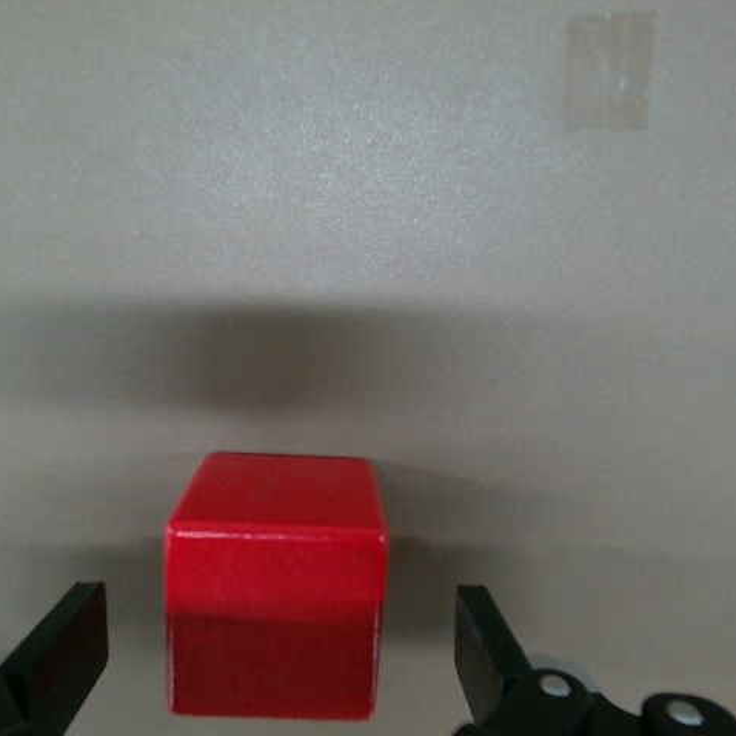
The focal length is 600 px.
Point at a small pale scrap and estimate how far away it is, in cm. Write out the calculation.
Location: (612, 50)
Edges: (566, 68), (650, 71)
Size in pixels = sqrt((650 - 566)**2 + (71 - 68)**2) = 84 px
Physical size ~ 2.2 cm
Distance = focal length * physical size / size in pixels = 600 * 2.2 / 84 = 15.7 cm
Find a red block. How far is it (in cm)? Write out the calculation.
Location: (276, 539)
Edges: (166, 582), (383, 589)
Size in pixels = sqrt((383 - 166)**2 + (589 - 582)**2) = 217 px
Physical size ~ 4.9 cm
Distance = focal length * physical size / size in pixels = 600 * 4.9 / 217 = 13.5 cm
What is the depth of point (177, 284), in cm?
16.7
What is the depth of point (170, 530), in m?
0.13
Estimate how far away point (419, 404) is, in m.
0.17
